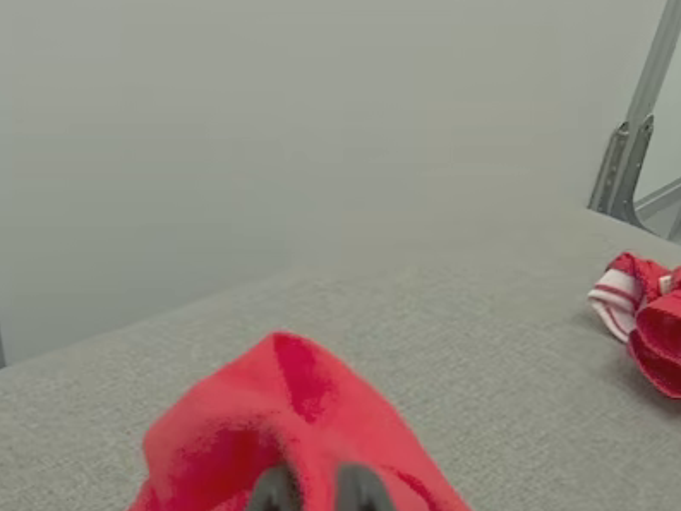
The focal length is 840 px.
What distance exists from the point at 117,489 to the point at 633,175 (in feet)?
3.752

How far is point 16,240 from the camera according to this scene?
2.205 ft

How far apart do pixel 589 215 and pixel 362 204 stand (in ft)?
1.113

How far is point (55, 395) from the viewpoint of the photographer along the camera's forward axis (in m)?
0.377

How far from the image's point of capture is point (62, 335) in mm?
733

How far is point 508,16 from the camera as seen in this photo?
979mm

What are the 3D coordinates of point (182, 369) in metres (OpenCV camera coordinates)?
(-0.076, 0.055, 0.406)

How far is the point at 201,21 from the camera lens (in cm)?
70.9

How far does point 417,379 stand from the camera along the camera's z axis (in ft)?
1.323

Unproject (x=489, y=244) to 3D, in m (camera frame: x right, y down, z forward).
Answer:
(0.099, -0.006, 0.573)

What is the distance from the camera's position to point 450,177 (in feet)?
3.397

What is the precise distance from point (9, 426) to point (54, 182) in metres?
0.354

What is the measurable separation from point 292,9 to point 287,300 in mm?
373

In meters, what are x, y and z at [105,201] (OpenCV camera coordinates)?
(-0.193, -0.042, 0.715)

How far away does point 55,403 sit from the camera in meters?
0.371

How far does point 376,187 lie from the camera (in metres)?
0.946
